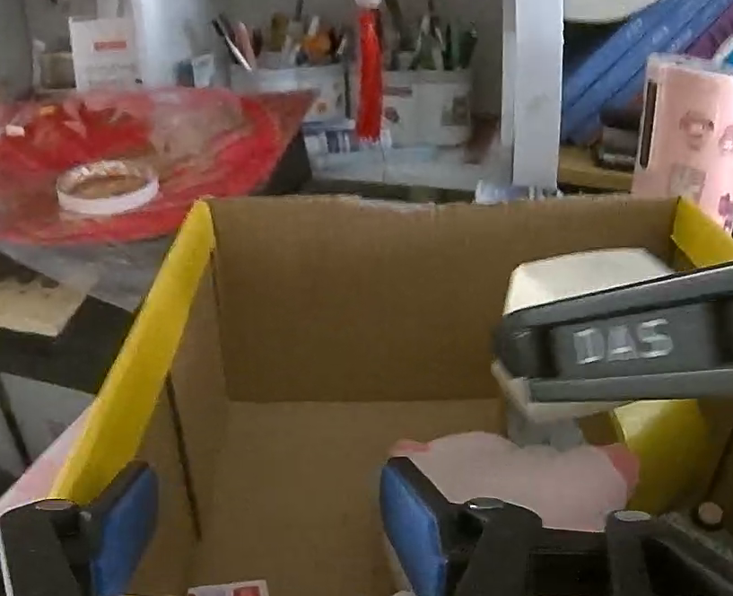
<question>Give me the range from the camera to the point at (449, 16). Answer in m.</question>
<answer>The depth is 0.758 metres.</answer>
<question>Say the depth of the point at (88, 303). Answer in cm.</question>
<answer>It's about 42.3 centimetres away.</answer>
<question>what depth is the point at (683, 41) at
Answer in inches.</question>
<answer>21.9 inches.</answer>
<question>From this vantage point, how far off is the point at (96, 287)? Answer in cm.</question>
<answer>It's 39.7 centimetres away.</answer>
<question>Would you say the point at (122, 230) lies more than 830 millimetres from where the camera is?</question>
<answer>No.</answer>
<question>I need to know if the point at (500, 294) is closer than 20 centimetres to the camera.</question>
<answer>No.</answer>
